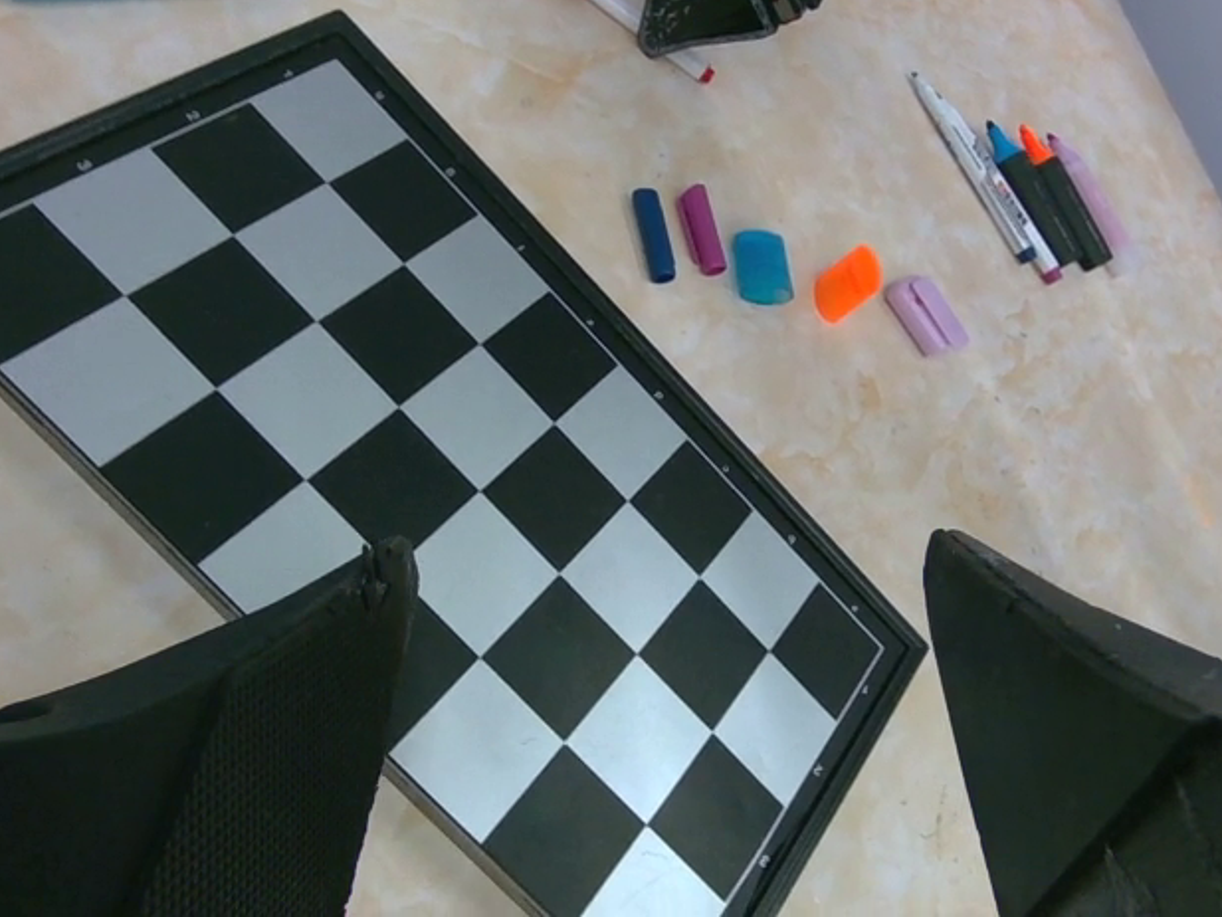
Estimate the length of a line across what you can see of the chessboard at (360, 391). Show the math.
Physical size ≈ 31.4 cm
Endpoints: (86, 119), (815, 841)
Apparent size = √((815 - 86)² + (841 - 119)²) = 1026 px
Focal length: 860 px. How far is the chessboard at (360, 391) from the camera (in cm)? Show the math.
Depth = focal length · physical size / apparent size = 860 · 31.4 / 1026 = 26.3 cm
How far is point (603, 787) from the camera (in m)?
0.253
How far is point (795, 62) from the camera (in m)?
0.467
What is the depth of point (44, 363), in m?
0.222
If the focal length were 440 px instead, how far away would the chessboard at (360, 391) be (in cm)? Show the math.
Depth = focal length · physical size / apparent size = 440 · 31.4 / 1026 = 13.5 cm
